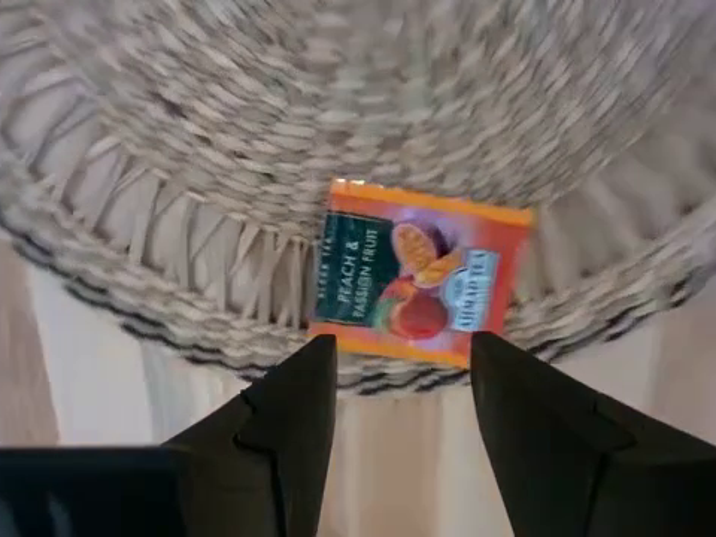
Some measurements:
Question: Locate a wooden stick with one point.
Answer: I can't see the wooden stick here.

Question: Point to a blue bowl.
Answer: I'd need a view that shows the blue bowl, and this one doesn't.

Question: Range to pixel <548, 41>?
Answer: I'd say 16.9 cm.

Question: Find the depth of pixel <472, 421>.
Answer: The camera is 21.5 cm from pixel <472, 421>.

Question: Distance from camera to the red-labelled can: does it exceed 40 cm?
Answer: I don't see any red-labelled can in this image.

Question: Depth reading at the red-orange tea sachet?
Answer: About 19.0 cm.

